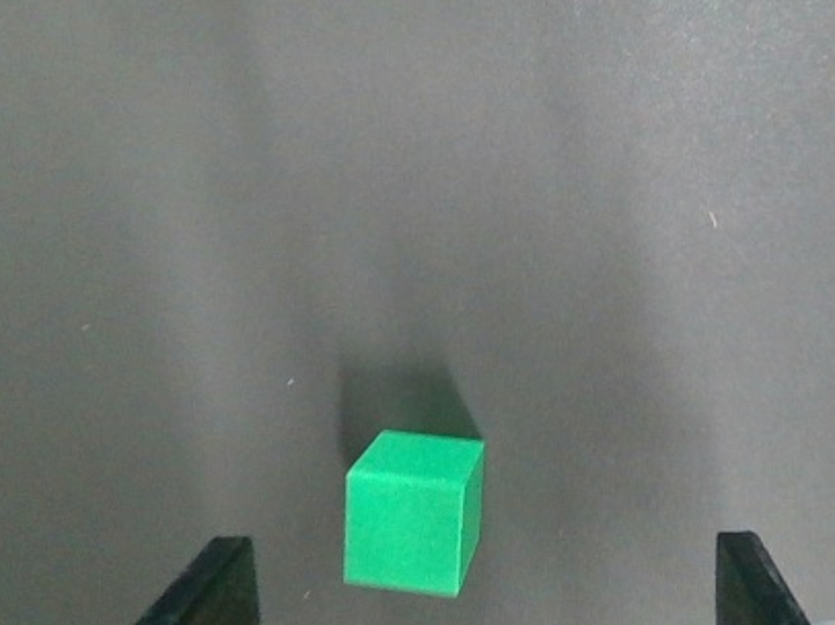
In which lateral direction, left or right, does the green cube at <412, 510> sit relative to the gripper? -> Easy: left.
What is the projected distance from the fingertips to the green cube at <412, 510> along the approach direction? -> Estimated 6.4 cm.
